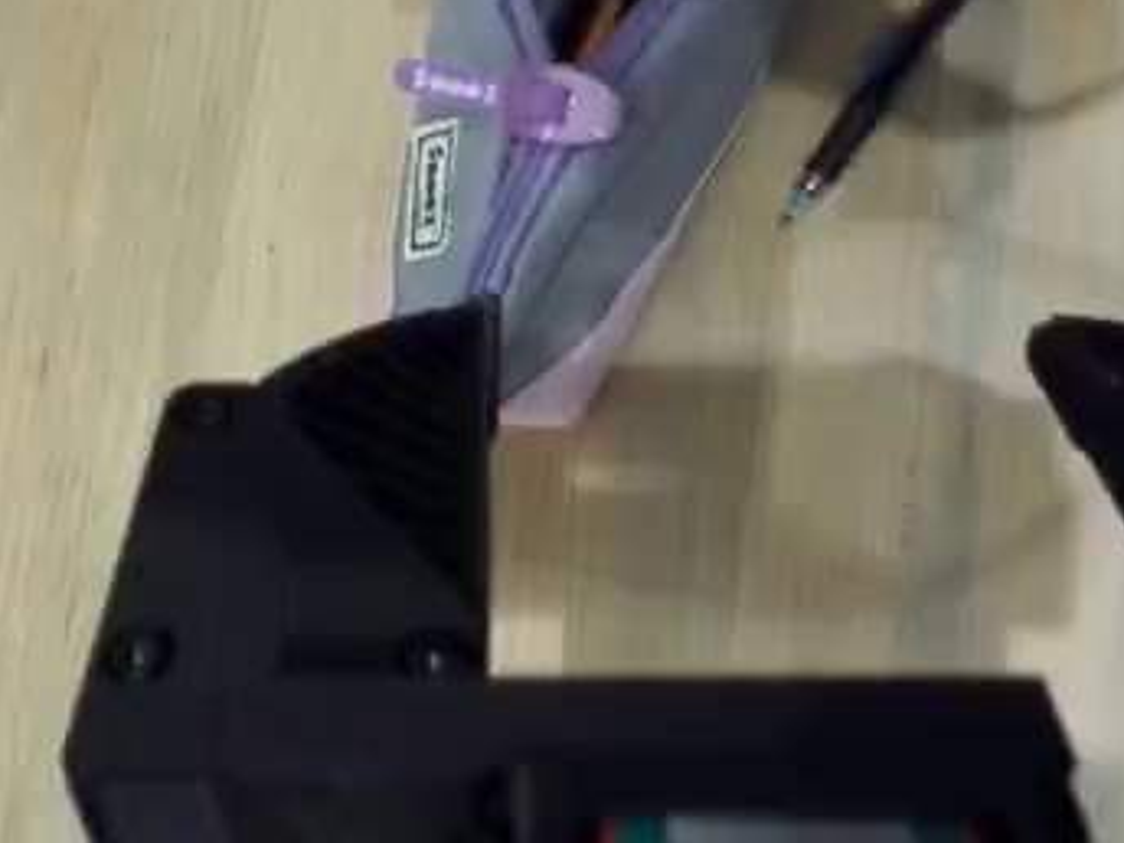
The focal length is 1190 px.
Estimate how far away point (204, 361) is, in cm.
39.8
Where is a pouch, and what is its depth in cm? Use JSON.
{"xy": [563, 155], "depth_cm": 29.6}
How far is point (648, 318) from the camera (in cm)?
38.0
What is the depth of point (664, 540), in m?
0.37
